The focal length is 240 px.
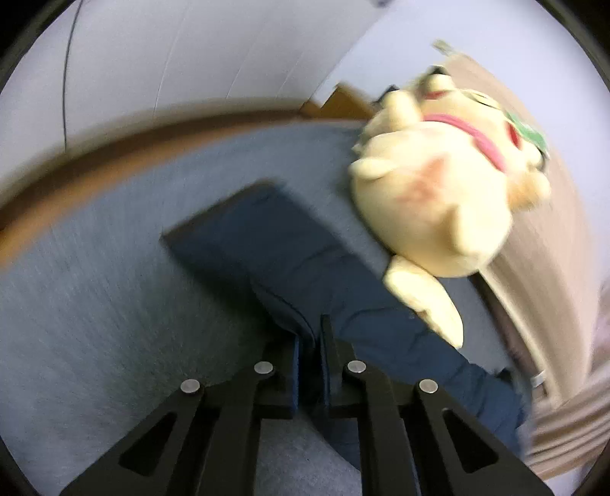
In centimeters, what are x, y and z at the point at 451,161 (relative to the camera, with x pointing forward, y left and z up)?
(17.9, -14.3, 9.5)

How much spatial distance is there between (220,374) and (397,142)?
0.834 feet

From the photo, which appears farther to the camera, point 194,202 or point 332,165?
point 332,165

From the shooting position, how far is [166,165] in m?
0.167

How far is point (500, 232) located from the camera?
0.182 metres

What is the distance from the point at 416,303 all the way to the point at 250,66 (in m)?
1.112

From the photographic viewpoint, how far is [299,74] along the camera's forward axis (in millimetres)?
1016

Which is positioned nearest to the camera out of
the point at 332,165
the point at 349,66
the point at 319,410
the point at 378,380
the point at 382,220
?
the point at 378,380

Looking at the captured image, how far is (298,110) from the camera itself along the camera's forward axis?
1.379 metres

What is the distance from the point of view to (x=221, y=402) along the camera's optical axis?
0.061m

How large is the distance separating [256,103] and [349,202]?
1138mm

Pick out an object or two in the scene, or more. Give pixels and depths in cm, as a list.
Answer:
- yellow plush toy (439, 198): 18.4 cm

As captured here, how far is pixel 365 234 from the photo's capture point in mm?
244

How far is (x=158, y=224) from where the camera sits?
0.133 m

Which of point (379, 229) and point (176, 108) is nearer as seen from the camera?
point (379, 229)

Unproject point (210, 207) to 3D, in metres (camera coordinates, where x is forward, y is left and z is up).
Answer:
(0.164, 0.071, 0.039)

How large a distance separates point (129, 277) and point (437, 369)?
234mm

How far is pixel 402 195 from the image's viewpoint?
0.201 metres
